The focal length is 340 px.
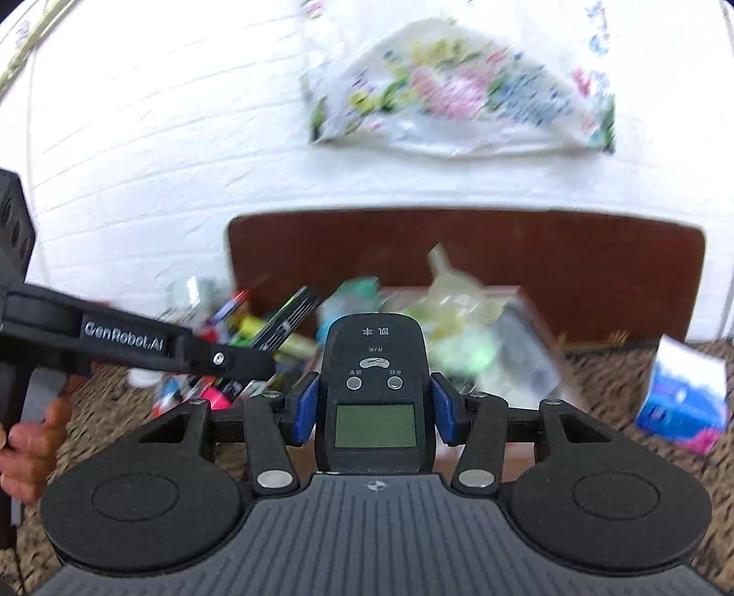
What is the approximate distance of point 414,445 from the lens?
10.7cm

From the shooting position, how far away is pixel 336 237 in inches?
19.87

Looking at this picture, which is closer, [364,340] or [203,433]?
[203,433]

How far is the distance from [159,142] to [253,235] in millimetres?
265

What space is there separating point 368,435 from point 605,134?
513 millimetres

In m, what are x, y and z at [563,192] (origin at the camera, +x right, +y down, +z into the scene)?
(0.294, -0.165, 0.467)

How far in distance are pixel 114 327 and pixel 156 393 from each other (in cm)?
49.4

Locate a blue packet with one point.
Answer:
(683,404)

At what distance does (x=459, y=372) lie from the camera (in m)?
0.302

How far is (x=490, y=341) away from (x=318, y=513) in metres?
0.298

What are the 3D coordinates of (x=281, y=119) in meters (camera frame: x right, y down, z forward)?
(-0.146, -0.271, 0.459)

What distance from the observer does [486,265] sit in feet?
1.620

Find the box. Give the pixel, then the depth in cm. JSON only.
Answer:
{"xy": [527, 330], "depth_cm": 34.8}

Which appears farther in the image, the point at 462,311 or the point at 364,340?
the point at 462,311

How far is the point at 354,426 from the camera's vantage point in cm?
11.3

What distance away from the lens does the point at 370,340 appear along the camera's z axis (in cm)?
13.9

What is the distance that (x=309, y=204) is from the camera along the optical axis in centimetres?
50.8

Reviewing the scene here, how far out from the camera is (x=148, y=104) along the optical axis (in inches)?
17.61

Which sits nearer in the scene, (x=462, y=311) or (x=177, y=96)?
(x=462, y=311)
